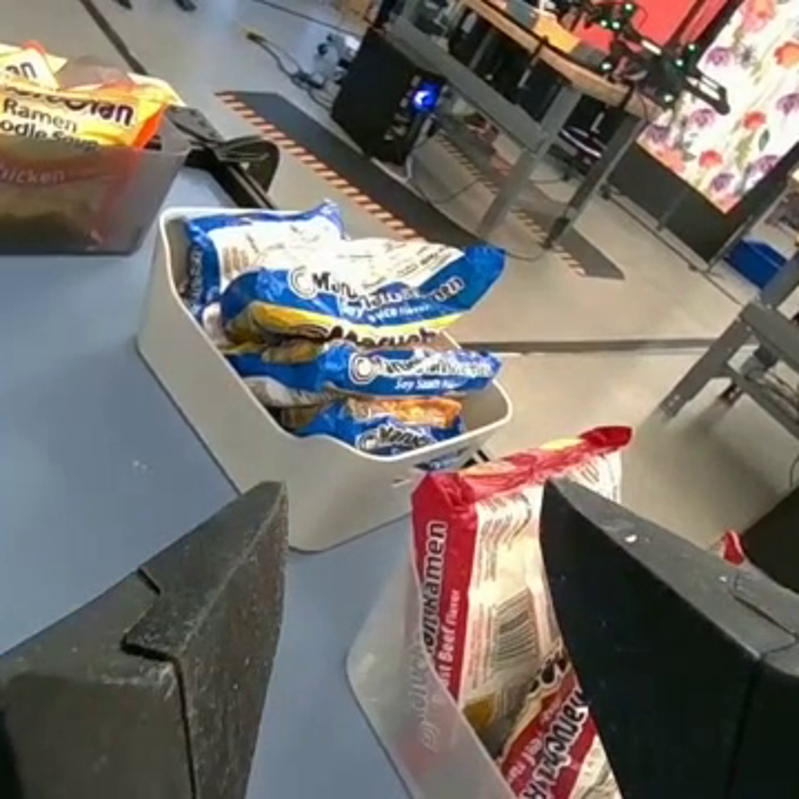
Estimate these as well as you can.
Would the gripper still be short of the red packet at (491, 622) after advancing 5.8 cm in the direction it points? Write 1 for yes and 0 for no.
1
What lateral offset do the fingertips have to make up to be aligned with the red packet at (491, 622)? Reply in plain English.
Estimate: 3.9 cm right.
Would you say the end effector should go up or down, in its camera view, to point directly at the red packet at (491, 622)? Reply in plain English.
Down in the wrist-cam view.
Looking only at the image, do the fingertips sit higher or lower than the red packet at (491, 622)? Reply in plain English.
The fingertips are higher in the image.
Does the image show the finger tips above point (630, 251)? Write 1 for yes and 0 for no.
0.
